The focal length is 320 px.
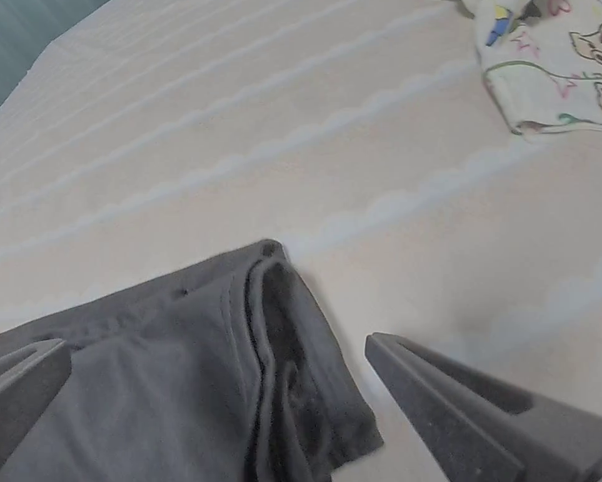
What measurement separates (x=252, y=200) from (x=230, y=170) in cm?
3.4

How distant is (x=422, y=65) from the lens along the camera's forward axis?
211 millimetres

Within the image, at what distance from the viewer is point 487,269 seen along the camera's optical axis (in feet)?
0.473

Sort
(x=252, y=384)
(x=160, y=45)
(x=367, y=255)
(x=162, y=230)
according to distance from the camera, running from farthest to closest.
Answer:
1. (x=160, y=45)
2. (x=162, y=230)
3. (x=367, y=255)
4. (x=252, y=384)

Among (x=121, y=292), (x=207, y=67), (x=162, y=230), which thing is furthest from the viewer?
(x=207, y=67)

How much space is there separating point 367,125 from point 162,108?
0.208 metres

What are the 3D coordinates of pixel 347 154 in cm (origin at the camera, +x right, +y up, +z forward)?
(3.0, 5.1, 19.5)

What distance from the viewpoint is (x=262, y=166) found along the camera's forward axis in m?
0.210

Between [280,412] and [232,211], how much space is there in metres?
0.119

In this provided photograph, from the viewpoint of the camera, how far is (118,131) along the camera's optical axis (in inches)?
11.55

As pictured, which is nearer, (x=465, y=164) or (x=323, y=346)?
(x=323, y=346)

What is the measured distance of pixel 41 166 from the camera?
12.56 inches

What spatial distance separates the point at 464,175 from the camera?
167 mm

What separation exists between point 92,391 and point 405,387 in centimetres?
15.6

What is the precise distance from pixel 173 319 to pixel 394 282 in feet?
0.361

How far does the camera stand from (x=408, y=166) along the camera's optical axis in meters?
0.179

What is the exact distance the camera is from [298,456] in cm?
11.7

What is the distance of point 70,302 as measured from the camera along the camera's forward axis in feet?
0.652

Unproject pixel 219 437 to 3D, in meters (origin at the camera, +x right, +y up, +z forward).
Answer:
(-0.028, -0.081, 0.122)

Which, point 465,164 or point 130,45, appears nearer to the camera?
point 465,164

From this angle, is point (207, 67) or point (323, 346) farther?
point (207, 67)

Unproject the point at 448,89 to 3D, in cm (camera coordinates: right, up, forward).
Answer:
(10.0, 9.2, 19.5)

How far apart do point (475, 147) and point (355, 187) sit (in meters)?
0.071
